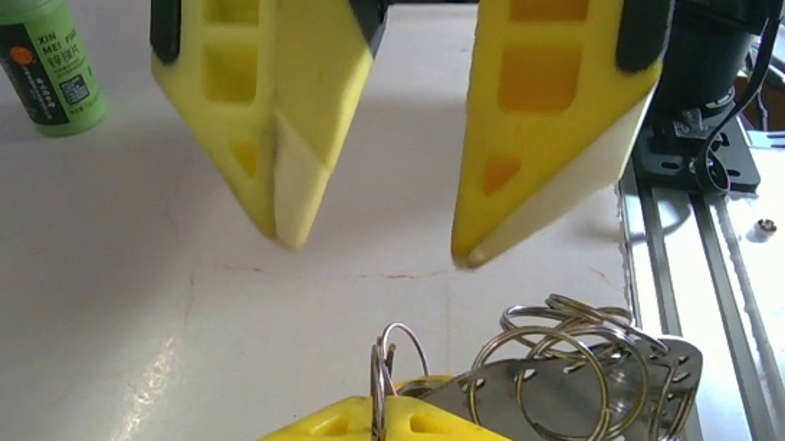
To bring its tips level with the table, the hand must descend 14.1 centimeters.
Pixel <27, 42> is 7.1 centimeters above the table.
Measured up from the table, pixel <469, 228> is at 17.1 centimeters.
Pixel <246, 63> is 18.3 centimeters above the table.
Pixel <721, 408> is 0.0 centimeters above the table.
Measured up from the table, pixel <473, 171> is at 17.7 centimeters.
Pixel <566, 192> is 17.4 centimeters above the table.
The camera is 23.2 centimeters above the table.
